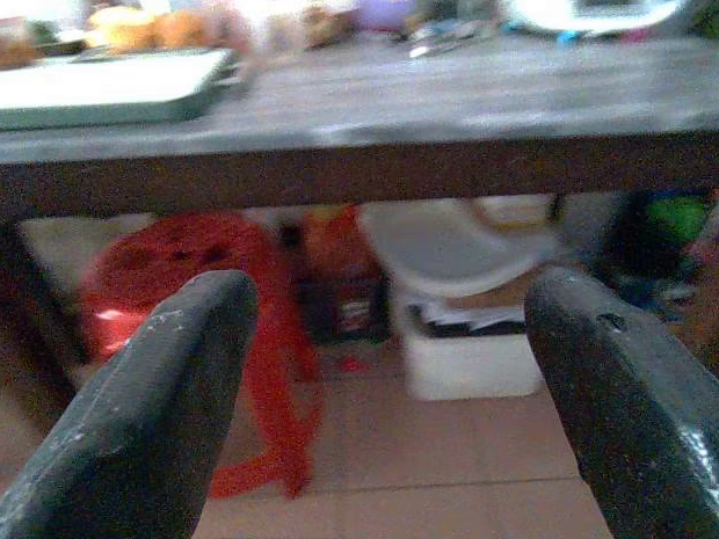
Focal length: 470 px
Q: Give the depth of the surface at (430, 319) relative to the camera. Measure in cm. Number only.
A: 92.6
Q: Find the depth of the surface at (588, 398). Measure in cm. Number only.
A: 7.5
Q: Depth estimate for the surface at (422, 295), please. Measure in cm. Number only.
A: 94.4
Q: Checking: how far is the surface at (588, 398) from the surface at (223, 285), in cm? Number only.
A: 6.6
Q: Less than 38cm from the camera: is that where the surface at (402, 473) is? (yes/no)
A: No.
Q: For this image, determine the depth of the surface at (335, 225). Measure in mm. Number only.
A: 1013
